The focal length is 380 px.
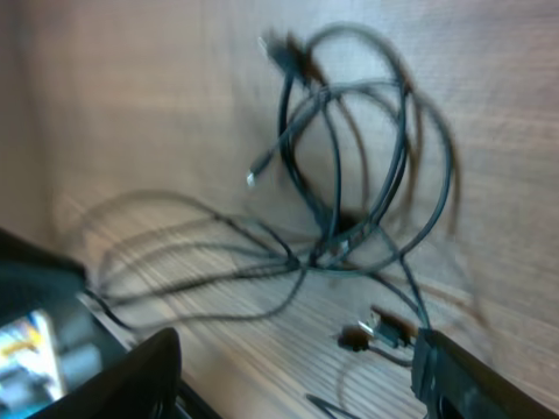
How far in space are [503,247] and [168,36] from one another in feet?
1.11

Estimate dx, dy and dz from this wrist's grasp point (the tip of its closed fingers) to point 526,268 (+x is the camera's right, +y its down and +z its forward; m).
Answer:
(0.114, -0.006, 0.080)

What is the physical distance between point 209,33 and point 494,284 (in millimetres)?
283

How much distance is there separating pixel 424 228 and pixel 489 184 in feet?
0.14

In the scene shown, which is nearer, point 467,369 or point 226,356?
point 467,369

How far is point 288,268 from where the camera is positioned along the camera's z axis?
30.5 cm

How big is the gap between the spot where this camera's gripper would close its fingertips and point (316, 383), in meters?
0.24

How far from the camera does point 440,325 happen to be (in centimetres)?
21.5

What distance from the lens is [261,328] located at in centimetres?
35.0

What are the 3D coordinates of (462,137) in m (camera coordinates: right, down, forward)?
(0.093, -0.036, 0.185)

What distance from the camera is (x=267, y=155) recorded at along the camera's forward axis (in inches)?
11.63

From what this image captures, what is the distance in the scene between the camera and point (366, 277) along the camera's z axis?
248 mm

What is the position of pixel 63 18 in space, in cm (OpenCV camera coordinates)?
(-30.7, -27.3, 55.3)

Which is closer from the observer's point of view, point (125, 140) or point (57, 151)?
point (125, 140)

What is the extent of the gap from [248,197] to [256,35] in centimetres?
12.6

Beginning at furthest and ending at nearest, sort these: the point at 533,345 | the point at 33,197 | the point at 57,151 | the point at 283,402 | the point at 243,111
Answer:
1. the point at 33,197
2. the point at 57,151
3. the point at 283,402
4. the point at 243,111
5. the point at 533,345

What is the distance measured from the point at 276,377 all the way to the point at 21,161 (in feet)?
2.37

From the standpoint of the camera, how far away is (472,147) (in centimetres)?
18.2

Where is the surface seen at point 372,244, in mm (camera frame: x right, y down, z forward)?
(60, 23, 239)

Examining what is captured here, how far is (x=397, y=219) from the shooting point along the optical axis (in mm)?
222

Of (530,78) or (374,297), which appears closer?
(530,78)

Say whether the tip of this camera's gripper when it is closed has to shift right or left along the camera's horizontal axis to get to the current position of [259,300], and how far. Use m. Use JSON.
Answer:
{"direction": "left", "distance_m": 0.024}

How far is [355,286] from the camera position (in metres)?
0.26

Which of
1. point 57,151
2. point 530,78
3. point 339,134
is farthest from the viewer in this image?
point 57,151

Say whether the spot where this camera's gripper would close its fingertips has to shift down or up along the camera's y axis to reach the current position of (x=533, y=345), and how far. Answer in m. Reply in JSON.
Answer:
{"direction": "down", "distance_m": 0.033}

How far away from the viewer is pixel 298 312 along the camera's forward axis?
0.31m

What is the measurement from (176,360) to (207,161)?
27.8 centimetres
